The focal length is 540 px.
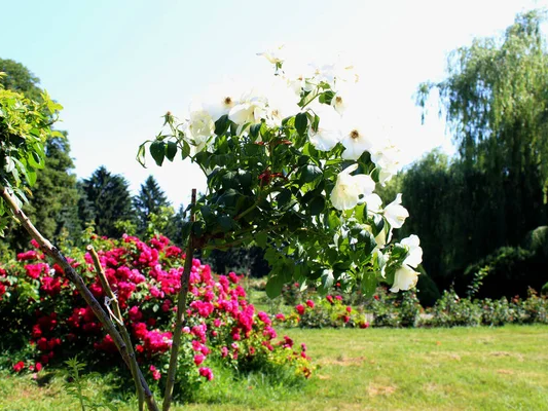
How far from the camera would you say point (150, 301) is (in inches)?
173

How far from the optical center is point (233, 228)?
4.40ft

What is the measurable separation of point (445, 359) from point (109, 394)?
4.00 m

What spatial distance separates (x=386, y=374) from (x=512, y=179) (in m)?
10.6

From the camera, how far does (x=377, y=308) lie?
10452mm

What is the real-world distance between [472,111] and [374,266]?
13.2 metres

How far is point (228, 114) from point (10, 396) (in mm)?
3301

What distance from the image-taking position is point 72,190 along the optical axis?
22.8 metres

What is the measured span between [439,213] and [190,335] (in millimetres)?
11787

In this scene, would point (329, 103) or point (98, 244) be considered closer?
point (329, 103)

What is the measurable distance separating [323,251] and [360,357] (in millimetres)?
5133

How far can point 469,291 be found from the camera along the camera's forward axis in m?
10.9

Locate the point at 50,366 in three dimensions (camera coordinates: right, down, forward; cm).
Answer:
(-173, 124, 418)

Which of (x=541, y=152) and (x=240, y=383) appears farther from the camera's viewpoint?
(x=541, y=152)

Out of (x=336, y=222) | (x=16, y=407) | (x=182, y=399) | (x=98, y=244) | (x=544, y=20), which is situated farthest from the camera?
(x=544, y=20)

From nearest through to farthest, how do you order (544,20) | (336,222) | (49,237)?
(336,222), (544,20), (49,237)

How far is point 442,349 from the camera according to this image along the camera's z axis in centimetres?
691

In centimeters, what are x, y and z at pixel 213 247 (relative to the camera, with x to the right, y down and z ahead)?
(-17, 11, 147)

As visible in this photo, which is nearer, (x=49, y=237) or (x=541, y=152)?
(x=541, y=152)

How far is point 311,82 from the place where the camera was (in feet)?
4.44

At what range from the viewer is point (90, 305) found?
1.46 metres

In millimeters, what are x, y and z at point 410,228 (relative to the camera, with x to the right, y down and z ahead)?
(3876, 655, 15217)

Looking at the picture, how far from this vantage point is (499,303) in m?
10.4
